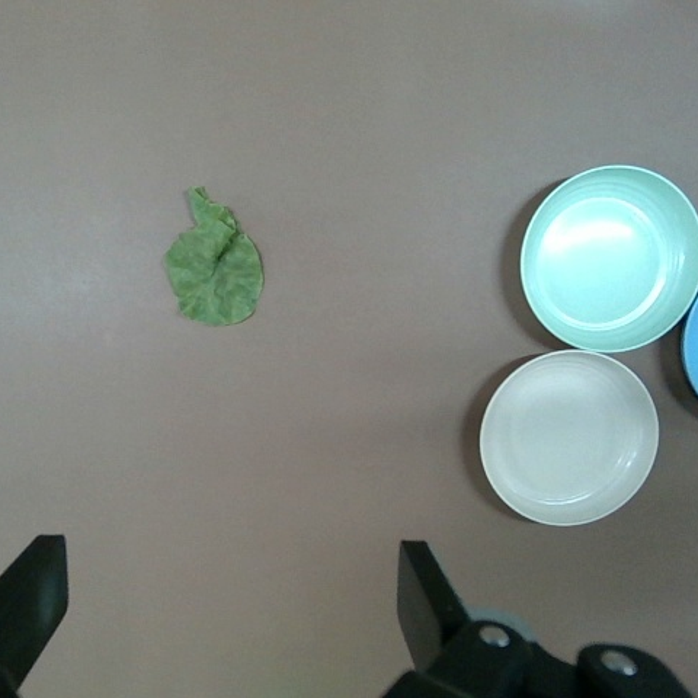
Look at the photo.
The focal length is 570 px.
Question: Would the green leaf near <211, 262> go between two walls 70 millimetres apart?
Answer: nope

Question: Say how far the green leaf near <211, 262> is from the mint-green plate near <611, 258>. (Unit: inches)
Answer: 17.3 inches

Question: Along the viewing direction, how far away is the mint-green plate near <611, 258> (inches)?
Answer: Roughly 24.2 inches from the viewpoint.

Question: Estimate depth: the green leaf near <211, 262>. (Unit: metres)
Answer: Its depth is about 0.608 metres.

